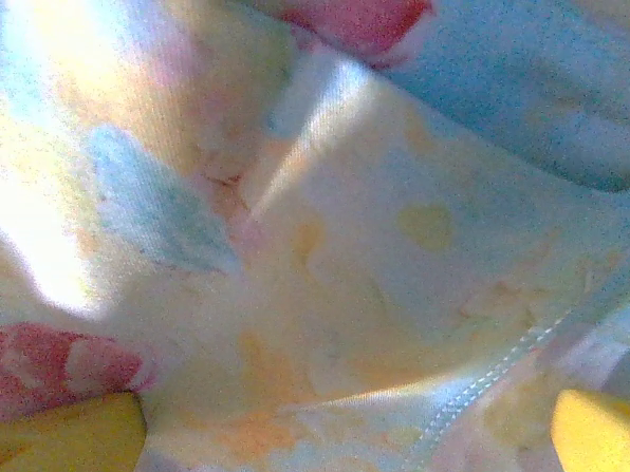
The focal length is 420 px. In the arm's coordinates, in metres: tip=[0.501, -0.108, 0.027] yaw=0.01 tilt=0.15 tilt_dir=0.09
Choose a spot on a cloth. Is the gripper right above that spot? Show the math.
Cloth: at (330, 227)
Spot straight below the gripper: (345, 410)
Offset right in the picture ≈ -0.002 m
Offset up in the picture ≈ 0.042 m
Picture right, in the arm's axes = (cos(yaw), sin(yaw)) = (cos(0.01), sin(0.01)) = (1.000, 0.010)
Picture up, in the arm's axes = (-sin(yaw), cos(yaw)) = (-0.010, 1.000)
Move = offset right × picture right + offset up × picture up = -0.002 × (1.000, 0.010) + 0.042 × (-0.010, 1.000) = (-0.002, 0.042) m
Goal = tip + move = (0.501, -0.108) + (-0.002, 0.042) = (0.499, -0.066) m
Length of the move = √((-0.002)² + 0.042²) = 0.042 m
Lined up (within 0.02 m)? 0.042 ≥ 0.02, so no
